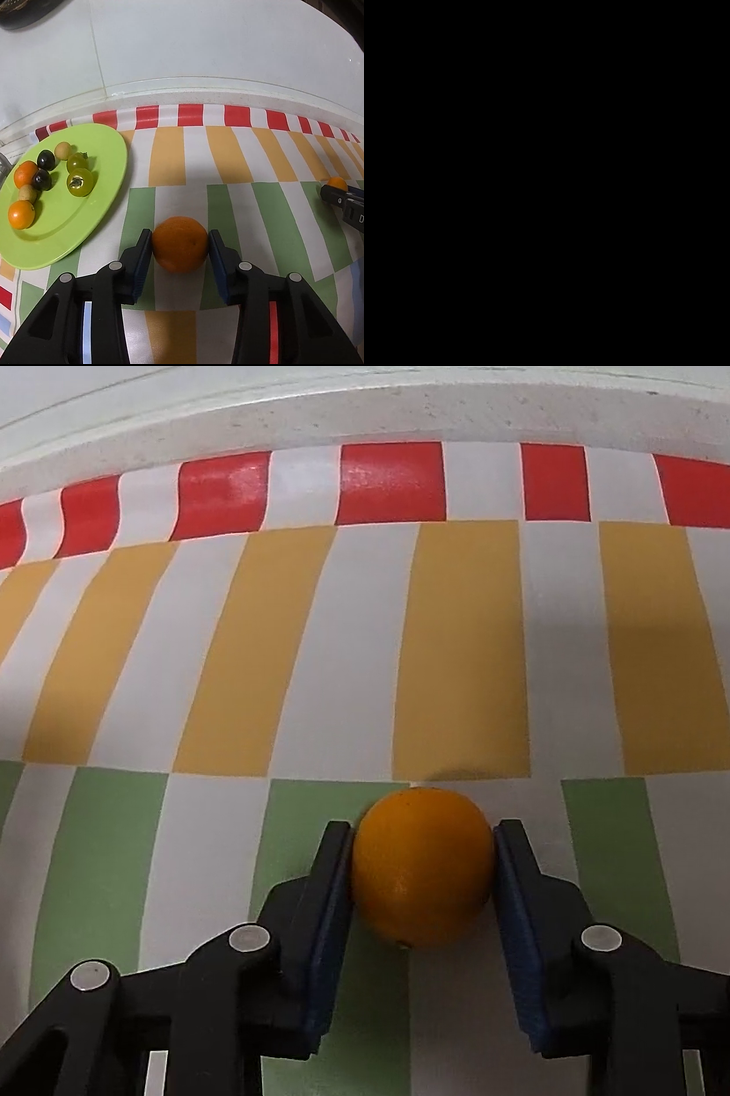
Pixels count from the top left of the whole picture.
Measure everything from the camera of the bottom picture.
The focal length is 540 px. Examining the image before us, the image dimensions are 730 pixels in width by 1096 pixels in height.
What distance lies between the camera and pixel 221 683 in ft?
0.553

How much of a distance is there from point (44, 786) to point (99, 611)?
7.7 centimetres

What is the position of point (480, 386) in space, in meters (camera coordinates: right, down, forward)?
(0.042, -0.134, 0.177)

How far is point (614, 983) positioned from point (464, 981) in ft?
0.194

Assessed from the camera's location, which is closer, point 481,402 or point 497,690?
point 497,690

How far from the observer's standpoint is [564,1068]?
3.88 inches

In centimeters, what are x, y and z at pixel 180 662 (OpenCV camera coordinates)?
(-6.3, -2.2, 17.6)

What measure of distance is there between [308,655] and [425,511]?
0.079 meters

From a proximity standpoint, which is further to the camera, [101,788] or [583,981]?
[101,788]

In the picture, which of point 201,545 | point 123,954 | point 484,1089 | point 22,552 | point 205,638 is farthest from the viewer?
point 22,552

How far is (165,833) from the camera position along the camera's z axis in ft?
0.473

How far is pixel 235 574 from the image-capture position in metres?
0.195

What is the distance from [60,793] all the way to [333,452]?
0.166 metres

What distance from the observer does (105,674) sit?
0.179 meters

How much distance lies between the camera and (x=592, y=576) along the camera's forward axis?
170 mm

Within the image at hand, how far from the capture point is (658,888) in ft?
0.381

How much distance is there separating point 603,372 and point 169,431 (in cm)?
18.7

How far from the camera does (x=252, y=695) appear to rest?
0.164 metres

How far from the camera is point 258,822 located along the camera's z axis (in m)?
0.142

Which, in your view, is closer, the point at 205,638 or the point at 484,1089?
the point at 484,1089

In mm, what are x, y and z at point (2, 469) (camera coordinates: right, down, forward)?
(-197, -131, 215)

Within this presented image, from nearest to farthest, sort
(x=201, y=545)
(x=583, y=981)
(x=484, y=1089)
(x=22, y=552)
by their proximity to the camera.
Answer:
(x=583, y=981) → (x=484, y=1089) → (x=201, y=545) → (x=22, y=552)

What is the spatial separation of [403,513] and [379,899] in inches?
6.10
